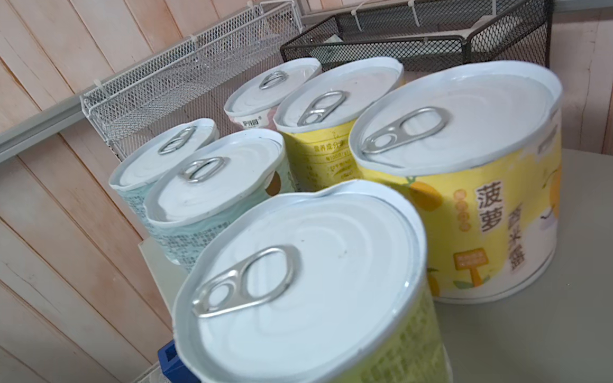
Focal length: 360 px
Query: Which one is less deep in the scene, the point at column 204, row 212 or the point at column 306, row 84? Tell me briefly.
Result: It's the point at column 204, row 212.
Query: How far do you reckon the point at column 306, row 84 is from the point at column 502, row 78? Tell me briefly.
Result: Straight line: 5 inches.
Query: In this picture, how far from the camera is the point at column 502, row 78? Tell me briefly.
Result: The camera is 6 inches from the point at column 502, row 78.
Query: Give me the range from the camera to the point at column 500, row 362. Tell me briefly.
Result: Close to 5 inches.
